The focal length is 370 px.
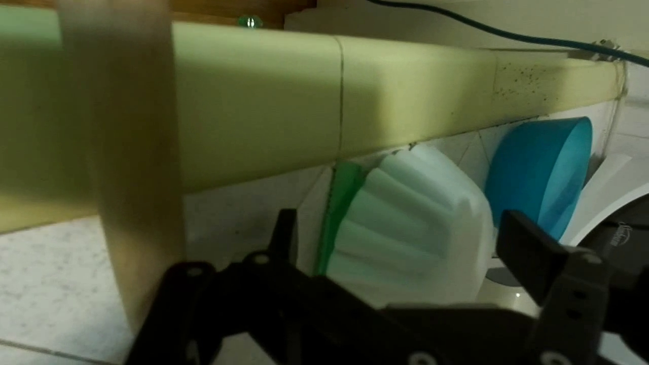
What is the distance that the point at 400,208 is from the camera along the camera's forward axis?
6.87 inches

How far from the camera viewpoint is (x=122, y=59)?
82 millimetres

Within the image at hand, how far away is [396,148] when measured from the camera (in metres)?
0.19

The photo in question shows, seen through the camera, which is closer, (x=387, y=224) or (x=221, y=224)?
(x=221, y=224)

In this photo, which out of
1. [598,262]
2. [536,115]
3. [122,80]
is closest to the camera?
[122,80]

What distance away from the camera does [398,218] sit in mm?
174

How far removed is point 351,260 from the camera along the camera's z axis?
6.82 inches

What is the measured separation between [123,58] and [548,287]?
143 millimetres

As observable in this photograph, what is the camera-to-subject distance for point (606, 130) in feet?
1.89

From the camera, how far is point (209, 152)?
11.9 cm

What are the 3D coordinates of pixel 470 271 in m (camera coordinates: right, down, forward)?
(0.069, 0.043, 0.181)

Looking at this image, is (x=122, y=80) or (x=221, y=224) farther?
(x=221, y=224)

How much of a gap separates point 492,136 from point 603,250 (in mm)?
240

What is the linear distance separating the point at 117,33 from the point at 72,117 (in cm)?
2.3

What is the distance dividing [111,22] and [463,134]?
0.22m

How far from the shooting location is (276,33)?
0.13 metres

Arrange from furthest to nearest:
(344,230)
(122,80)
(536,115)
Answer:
(536,115) > (344,230) > (122,80)

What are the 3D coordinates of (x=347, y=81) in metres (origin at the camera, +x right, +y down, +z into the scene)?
(0.008, -0.042, 0.153)

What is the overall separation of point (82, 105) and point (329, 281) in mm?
72

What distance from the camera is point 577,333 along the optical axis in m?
0.08

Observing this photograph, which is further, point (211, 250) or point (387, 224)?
point (387, 224)

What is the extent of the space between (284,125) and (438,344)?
89 millimetres

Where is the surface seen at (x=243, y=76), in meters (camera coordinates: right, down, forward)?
(-0.027, -0.034, 0.119)
